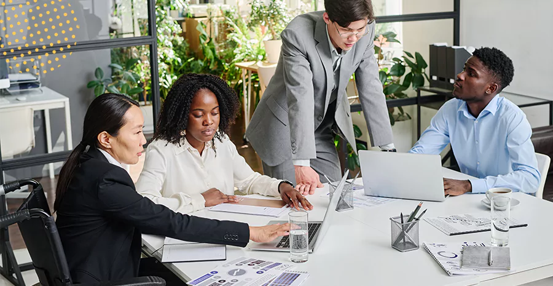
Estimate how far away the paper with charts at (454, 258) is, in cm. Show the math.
Edge pixels: (422, 244), (508, 270)
Physical size ≈ 24.7 cm
Apparent size = sqrt((508 - 422)^2 + (270 - 244)^2) = 90 px
Focal length ≈ 620 px
Depth = focal length * physical size / apparent size = 620 * 24.7 / 90 = 170.2 cm
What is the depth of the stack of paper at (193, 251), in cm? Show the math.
Edge pixels: (162, 250), (226, 250)
Physical size ≈ 18.5 cm
Apparent size = 226 - 162 = 64 px
Depth = focal length * physical size / apparent size = 620 * 18.5 / 64 = 179.2 cm
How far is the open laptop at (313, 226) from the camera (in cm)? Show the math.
Edge pixels: (250, 248), (346, 189)
Physical size ≈ 34.0 cm
Apparent size = sqrt((346 - 250)^2 + (248 - 189)^2) = 113 px
Depth = focal length * physical size / apparent size = 620 * 34.0 / 113 = 186.5 cm
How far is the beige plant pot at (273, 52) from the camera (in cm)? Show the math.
Edge pixels: (272, 39), (272, 63)
Physical size ≈ 21.1 cm
Apparent size = 63 - 39 = 24 px
Depth = focal length * physical size / apparent size = 620 * 21.1 / 24 = 545.1 cm
